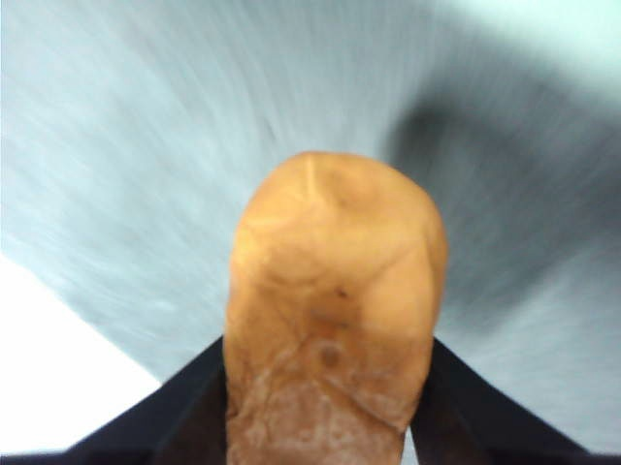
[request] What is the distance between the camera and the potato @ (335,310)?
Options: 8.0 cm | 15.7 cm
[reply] 8.0 cm
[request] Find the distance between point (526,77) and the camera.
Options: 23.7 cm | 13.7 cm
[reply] 13.7 cm
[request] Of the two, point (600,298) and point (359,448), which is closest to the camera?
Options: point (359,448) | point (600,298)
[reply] point (359,448)
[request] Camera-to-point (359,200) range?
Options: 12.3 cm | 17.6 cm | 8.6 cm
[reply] 8.6 cm
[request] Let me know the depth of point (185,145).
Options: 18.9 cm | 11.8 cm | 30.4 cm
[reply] 18.9 cm
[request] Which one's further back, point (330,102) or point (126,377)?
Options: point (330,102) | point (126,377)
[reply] point (126,377)
